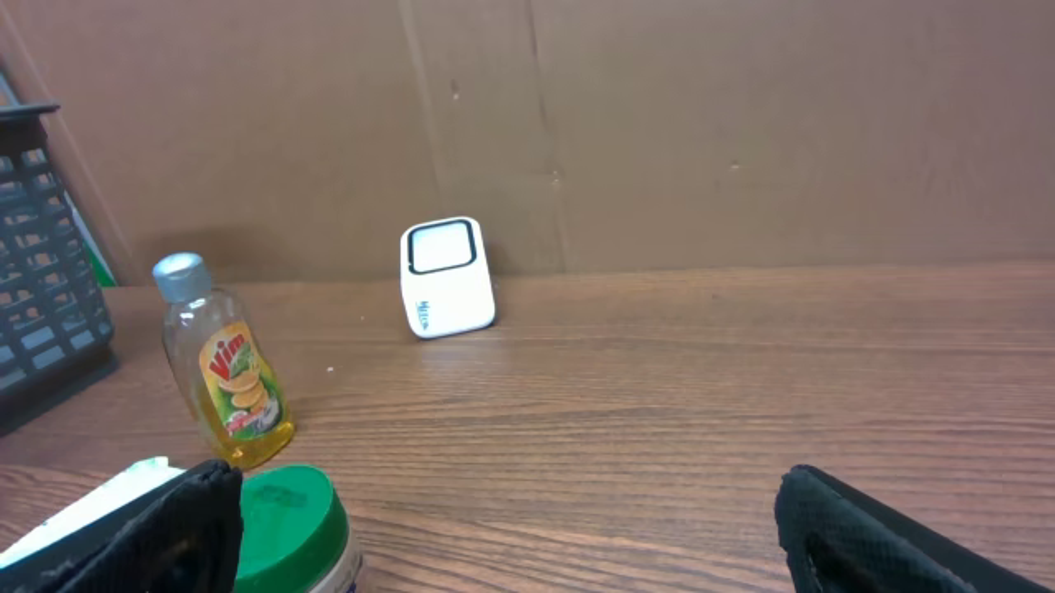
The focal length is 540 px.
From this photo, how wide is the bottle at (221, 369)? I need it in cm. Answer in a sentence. From the image, the width of the bottle at (221, 369) is estimated at 6.5 cm.
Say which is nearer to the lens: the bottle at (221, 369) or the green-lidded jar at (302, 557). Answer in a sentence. Of the bottle at (221, 369) and the green-lidded jar at (302, 557), nearest the camera position is the green-lidded jar.
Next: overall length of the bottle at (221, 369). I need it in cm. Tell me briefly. Along its longest axis, the bottle at (221, 369) measures 16.4 cm.
